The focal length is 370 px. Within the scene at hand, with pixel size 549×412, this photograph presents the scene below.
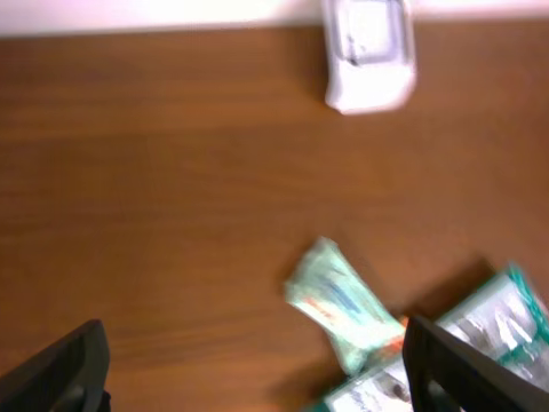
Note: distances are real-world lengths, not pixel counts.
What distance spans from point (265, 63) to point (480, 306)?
39.2 cm

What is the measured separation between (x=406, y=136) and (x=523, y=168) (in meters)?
0.159

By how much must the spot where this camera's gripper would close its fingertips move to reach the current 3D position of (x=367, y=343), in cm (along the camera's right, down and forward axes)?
(10.1, 10.9, 29.2)

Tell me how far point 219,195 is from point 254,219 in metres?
0.052

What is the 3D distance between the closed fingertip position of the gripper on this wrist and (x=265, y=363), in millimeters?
340

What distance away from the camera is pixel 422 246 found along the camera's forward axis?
456 millimetres

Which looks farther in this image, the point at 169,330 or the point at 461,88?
the point at 461,88

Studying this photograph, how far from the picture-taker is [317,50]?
1.678ft

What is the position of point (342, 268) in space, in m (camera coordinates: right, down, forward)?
(0.074, 0.068, 0.408)

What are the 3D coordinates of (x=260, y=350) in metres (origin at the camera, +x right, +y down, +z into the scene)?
(-0.016, 0.160, 0.408)

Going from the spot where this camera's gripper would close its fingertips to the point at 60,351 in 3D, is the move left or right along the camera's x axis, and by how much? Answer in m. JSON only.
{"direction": "left", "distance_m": 0.039}

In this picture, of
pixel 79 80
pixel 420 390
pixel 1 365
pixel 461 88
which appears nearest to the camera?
pixel 420 390

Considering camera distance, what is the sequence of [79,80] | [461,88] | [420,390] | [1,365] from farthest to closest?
[461,88], [79,80], [1,365], [420,390]

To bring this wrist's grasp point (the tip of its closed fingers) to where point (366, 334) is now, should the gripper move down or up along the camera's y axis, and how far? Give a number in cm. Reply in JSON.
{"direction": "down", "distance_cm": 9.9}

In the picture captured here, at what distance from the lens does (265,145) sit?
47.0 centimetres

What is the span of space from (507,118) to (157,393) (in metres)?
0.556

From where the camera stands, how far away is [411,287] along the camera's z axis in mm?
442

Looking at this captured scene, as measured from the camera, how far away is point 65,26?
0.479 metres

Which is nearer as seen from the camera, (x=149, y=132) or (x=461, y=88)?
(x=149, y=132)

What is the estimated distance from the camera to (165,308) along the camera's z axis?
1.344 ft

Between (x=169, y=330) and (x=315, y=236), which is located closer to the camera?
(x=169, y=330)

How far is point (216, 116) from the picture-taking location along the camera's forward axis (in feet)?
1.554

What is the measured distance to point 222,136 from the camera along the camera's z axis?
0.467 meters

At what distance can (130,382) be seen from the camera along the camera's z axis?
388mm

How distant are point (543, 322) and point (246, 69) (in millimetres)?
467

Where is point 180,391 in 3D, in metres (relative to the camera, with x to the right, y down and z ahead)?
(-0.101, 0.199, 0.390)

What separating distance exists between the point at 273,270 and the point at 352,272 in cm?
8.9
